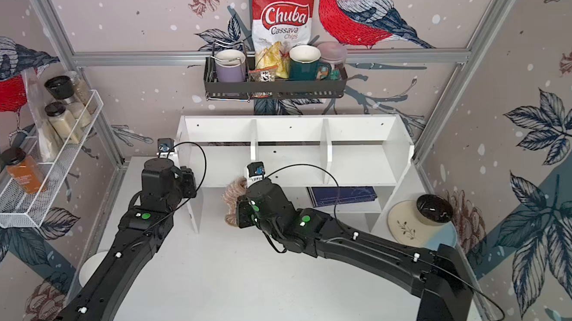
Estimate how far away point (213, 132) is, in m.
0.866
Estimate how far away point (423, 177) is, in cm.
123.3
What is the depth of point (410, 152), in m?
0.765
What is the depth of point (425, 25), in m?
0.915
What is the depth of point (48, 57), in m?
0.872
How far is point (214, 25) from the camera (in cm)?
91.3
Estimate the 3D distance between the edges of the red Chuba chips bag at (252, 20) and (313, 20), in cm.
16.7
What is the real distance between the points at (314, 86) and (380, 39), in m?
0.277
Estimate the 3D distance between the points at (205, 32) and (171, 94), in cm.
25.5
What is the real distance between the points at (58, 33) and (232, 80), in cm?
50.2
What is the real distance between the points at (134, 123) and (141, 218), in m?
0.697
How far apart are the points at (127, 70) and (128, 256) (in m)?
0.711
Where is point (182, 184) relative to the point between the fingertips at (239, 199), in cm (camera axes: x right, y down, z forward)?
-12.7, -4.0, -9.0
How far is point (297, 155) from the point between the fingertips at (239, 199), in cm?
21.9
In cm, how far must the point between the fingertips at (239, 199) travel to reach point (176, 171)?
23.1
